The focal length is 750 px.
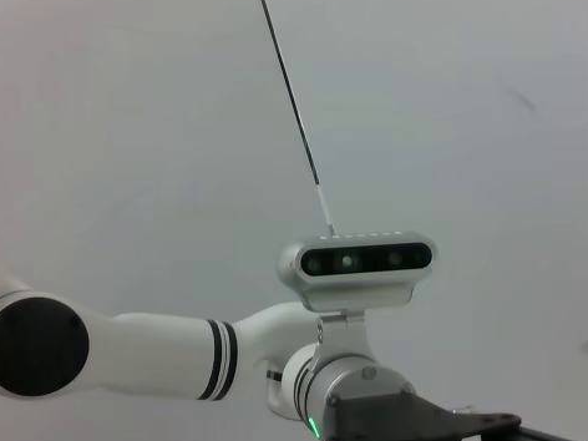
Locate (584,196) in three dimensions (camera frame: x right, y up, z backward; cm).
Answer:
(30.1, 2.5, -77.5)

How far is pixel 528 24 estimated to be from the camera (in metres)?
0.787

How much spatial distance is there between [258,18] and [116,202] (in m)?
0.242

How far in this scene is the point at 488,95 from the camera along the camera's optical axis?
2.577ft

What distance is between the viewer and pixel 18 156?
785mm

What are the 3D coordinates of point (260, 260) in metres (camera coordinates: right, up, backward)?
(-0.034, -0.042, -0.779)

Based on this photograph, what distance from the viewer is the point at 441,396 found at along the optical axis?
76.5cm

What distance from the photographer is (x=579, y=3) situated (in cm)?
78.6

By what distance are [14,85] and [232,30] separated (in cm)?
22.9

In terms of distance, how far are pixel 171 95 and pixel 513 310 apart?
0.418 m

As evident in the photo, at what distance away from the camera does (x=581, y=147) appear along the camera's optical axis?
30.64 inches

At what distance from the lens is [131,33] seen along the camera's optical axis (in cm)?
79.7

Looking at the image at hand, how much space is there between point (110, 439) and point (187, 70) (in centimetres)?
38.2

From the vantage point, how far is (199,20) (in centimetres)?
79.9

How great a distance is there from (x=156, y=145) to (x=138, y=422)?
11.12 inches

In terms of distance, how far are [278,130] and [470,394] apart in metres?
0.337

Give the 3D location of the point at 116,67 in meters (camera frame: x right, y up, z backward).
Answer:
(-0.182, 0.157, -0.794)

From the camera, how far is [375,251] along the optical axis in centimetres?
46.8
